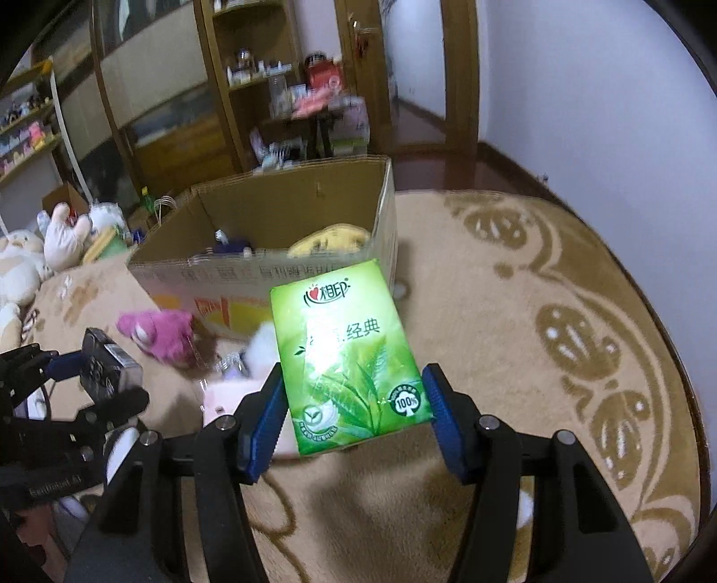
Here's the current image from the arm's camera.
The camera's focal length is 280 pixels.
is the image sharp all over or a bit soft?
A bit soft, especially the background
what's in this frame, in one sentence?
A gripper holds a green and white packet with Chinese text in front of an open cardboard box on a patterned tan carpet.
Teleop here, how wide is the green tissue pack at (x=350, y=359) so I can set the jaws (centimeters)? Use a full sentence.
The width of the green tissue pack at (x=350, y=359) is 4.9cm.
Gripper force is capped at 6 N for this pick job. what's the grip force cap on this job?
6 N
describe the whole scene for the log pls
It's an indoor room with a tan and brown patterned carpet, a pale wall on the right, and shelves and a wooden door frame at the back. An open box sits on the carpet with plush toys and other small items around it. Black gripper fingers with blue pads are in the foreground, with a green packet between them.
